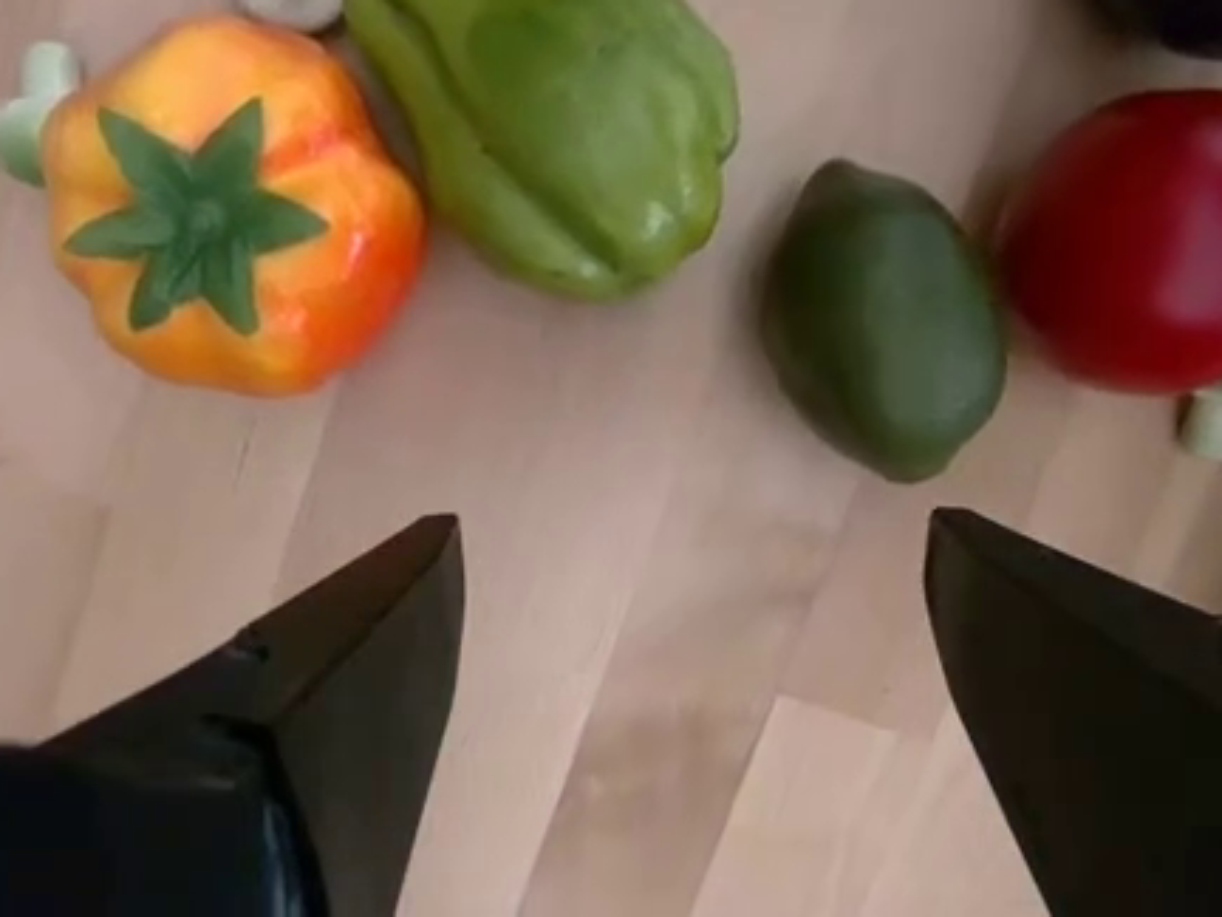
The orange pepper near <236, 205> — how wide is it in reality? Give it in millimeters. Approximately 68mm
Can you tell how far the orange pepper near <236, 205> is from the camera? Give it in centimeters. Approximately 18.0cm
